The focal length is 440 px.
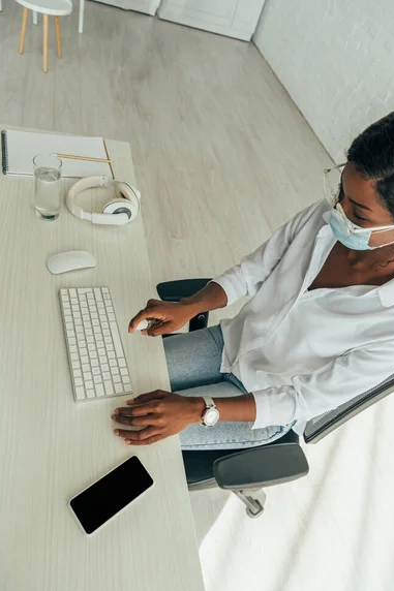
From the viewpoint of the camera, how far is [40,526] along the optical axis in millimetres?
648

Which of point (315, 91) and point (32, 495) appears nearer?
point (32, 495)

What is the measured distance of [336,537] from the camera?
5.03 feet

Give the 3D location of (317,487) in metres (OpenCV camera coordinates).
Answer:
(0.46, 0.72, 1.64)

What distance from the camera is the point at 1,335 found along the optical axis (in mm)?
841

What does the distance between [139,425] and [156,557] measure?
0.68ft

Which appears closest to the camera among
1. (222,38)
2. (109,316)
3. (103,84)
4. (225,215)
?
(109,316)

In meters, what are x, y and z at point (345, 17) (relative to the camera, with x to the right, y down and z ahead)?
(1.15, -2.15, 3.35)

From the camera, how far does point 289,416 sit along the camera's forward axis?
0.97 meters

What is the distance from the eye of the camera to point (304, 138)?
360 centimetres

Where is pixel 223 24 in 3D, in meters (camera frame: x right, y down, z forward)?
(0.28, -2.85, 4.55)

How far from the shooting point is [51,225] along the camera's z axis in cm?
108

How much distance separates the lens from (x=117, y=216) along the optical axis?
1125mm

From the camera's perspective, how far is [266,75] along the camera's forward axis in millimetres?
4237

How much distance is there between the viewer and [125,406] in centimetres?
82

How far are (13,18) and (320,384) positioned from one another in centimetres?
399

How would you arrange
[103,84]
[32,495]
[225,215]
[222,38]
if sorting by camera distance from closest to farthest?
[32,495] → [225,215] → [103,84] → [222,38]

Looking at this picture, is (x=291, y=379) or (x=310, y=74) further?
(x=310, y=74)

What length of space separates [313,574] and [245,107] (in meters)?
3.38

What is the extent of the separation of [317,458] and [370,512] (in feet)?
0.85

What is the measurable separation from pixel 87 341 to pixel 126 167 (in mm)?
659

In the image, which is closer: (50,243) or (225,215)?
(50,243)

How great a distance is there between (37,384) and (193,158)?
2450 millimetres
